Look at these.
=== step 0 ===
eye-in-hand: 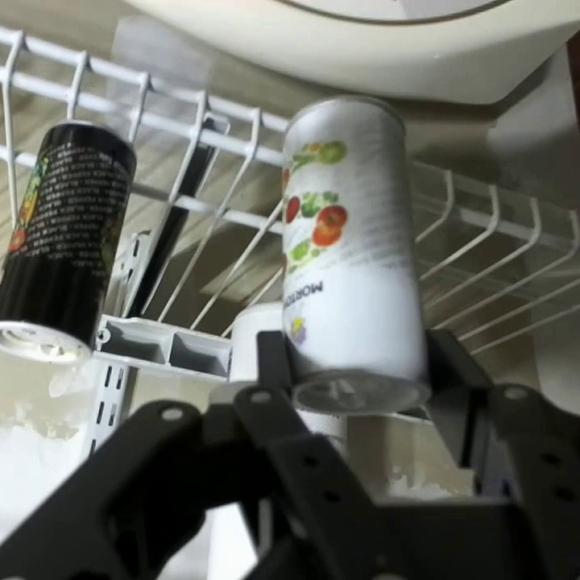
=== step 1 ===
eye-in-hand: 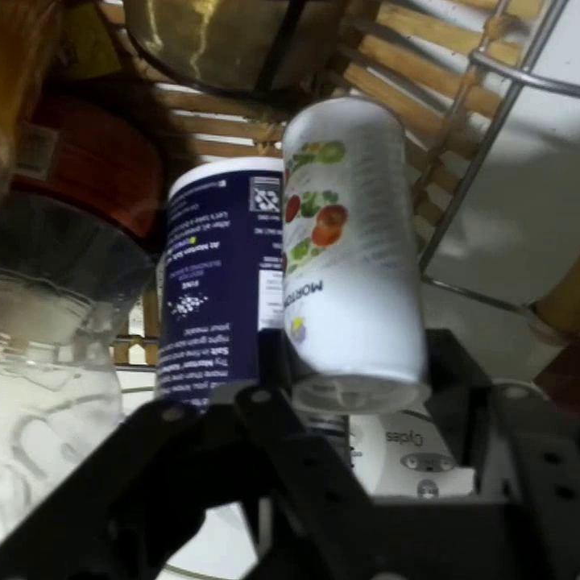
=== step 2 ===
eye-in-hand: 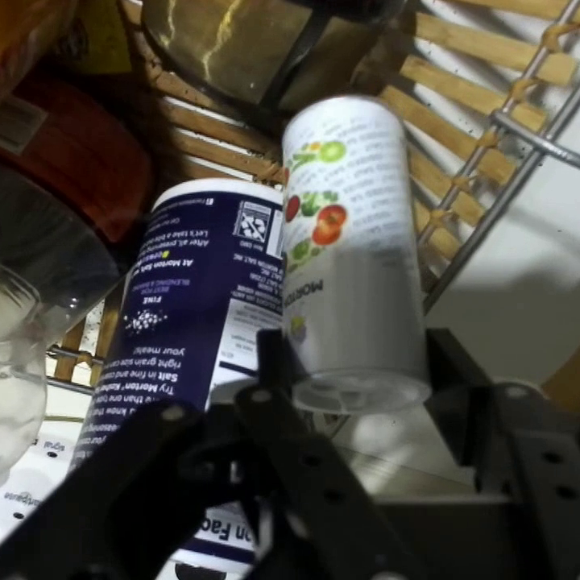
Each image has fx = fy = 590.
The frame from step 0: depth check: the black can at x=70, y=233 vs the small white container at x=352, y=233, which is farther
black can
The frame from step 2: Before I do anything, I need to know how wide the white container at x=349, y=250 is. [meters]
0.037
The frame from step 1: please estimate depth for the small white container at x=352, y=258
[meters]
0.159
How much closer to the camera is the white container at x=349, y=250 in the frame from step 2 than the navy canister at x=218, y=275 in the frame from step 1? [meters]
0.075
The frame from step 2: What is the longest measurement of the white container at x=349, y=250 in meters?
0.096
